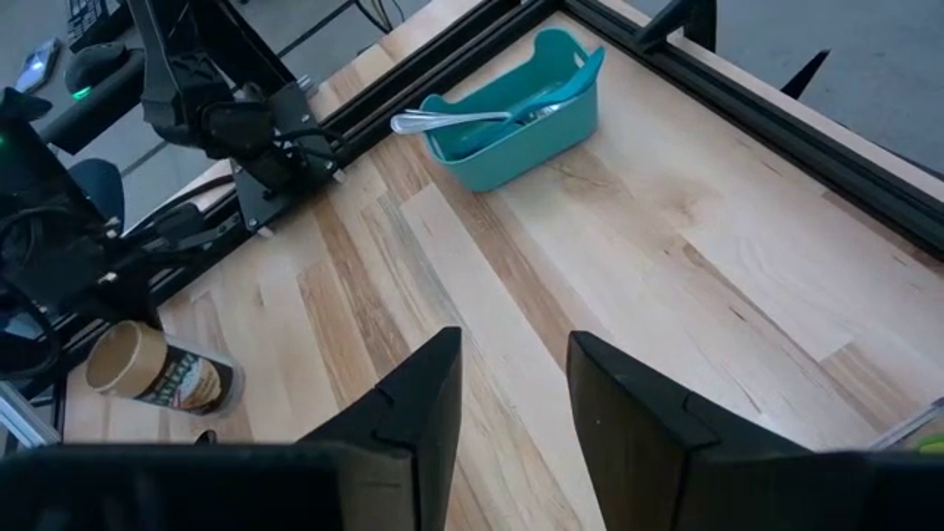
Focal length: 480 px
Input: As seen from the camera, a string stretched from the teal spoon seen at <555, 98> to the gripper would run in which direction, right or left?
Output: Left.
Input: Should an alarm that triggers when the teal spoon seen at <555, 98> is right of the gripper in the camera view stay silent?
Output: No.
